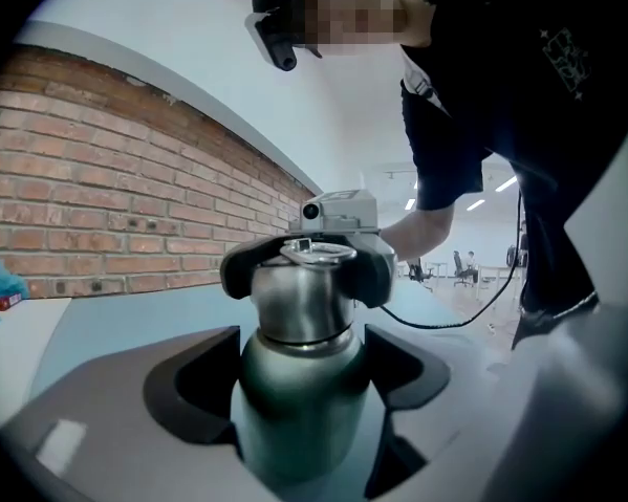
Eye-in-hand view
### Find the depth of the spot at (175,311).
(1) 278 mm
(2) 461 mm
(1)

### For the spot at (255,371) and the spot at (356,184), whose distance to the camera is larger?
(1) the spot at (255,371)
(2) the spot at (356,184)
(2)

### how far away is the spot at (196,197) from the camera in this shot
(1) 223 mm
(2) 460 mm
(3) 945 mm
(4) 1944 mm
(2)

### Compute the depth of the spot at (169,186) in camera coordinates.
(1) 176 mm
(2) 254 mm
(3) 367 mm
(3)

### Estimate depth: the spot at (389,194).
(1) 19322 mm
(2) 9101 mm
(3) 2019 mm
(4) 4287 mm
(4)

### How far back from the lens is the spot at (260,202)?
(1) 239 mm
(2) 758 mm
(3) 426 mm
(2)

